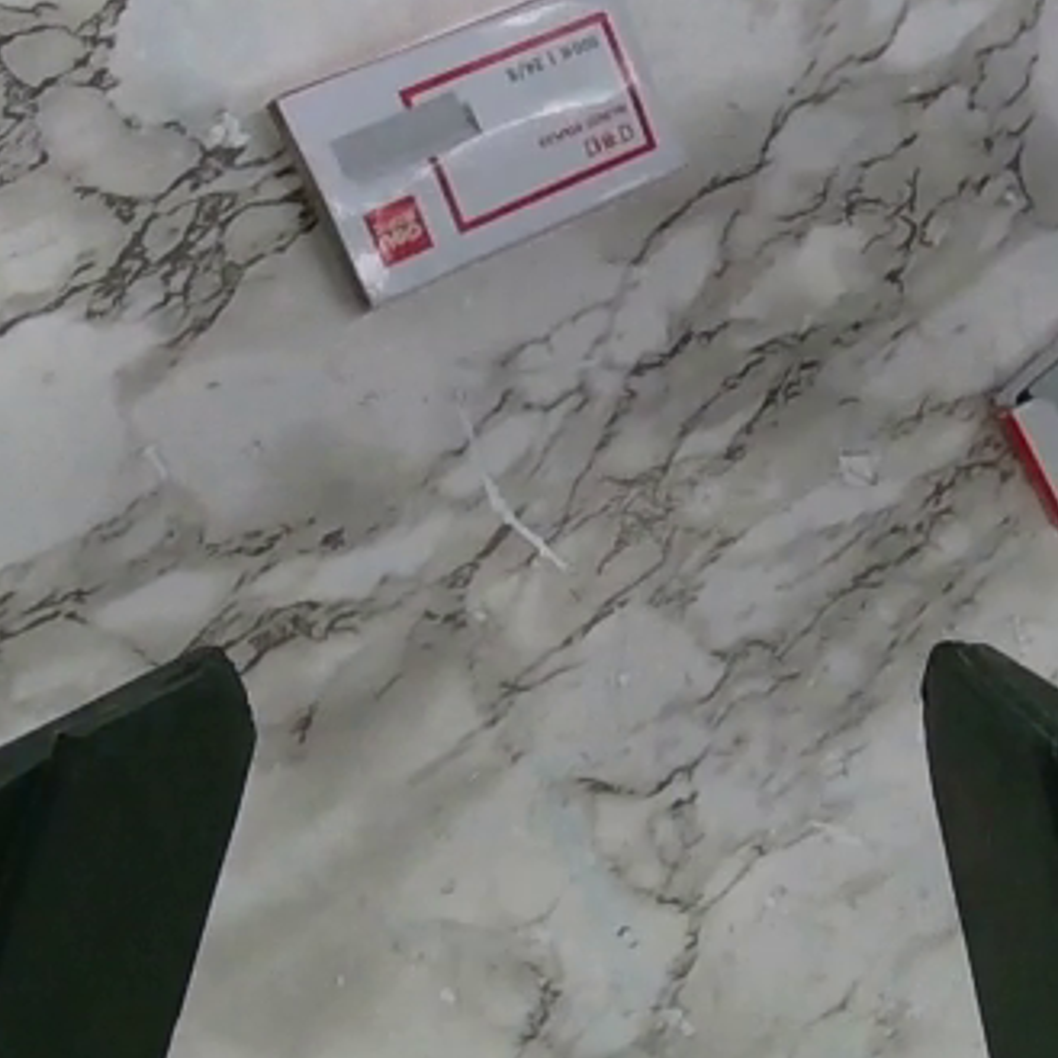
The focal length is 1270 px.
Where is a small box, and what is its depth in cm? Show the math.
Location: (493, 130)
Opposite edges: (327, 201), (640, 67)
Apparent span = √((640 - 327)² + (201 - 67)²) = 340 px
Physical span ≈ 6.4 cm
Distance from the camera = focal length × physical span / apparent span = 1270 × 6.4 / 340 = 23.9 cm
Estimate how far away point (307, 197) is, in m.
0.226
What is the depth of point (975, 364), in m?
0.291
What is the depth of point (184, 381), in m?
0.222
